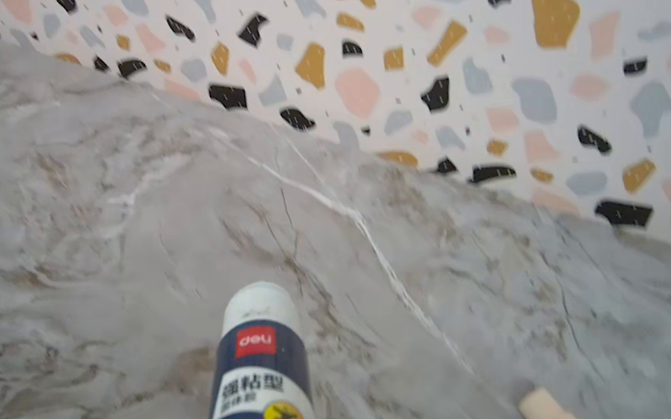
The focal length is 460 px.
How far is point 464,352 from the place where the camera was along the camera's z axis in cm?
41.4

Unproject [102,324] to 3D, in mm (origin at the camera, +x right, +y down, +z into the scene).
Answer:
(-192, 88, 350)

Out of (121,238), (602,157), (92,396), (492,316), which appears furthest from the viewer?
(602,157)

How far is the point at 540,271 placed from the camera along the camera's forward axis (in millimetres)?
502

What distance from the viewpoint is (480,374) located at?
15.90 inches

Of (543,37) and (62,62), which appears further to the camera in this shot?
(62,62)

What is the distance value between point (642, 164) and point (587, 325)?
0.654 ft

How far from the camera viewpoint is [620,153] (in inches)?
21.80

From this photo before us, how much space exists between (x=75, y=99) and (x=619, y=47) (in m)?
0.61

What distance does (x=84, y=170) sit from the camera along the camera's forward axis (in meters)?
0.46

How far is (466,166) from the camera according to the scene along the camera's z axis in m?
0.60

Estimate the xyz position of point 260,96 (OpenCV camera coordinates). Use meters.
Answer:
(-0.105, -0.142, 0.602)

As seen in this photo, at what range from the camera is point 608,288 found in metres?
0.51

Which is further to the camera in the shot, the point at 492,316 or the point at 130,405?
the point at 492,316

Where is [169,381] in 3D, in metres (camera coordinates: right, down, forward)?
(-0.127, 0.122, 0.333)

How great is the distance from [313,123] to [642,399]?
16.50 inches

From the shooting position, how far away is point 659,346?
467mm

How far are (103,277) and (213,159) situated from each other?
18.8 cm

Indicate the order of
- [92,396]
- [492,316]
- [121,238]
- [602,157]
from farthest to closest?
1. [602,157]
2. [492,316]
3. [121,238]
4. [92,396]

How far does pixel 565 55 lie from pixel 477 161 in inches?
5.62

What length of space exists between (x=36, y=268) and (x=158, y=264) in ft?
0.35

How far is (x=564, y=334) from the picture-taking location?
1.486 feet
